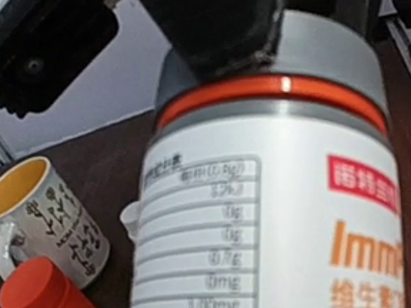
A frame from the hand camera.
| dist the mug at column 44, row 220 to point column 265, row 257 | 380 mm |
| the mug at column 44, row 220 to point column 341, row 103 depth separation | 333 mm |
| point column 292, row 93 → point column 32, row 90 length | 125 mm |
| closer: point column 32, row 90 or point column 292, row 93 | point column 292, row 93 |
